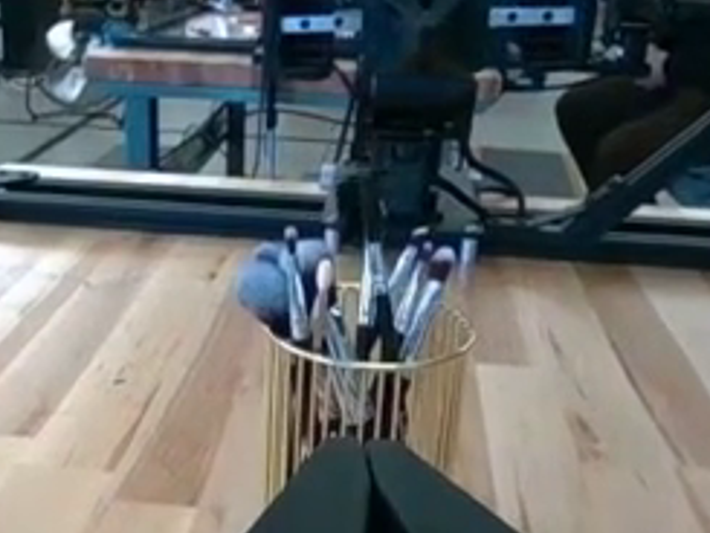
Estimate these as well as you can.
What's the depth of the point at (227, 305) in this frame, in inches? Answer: Close to 24.1 inches.
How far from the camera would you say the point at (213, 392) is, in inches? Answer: Looks like 19.5 inches.
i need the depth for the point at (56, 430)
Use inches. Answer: Around 17.6 inches.
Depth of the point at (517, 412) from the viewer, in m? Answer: It's about 0.499 meters away.
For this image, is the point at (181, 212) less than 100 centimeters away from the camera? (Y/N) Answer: Y.
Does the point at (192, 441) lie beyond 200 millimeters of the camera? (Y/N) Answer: Y.
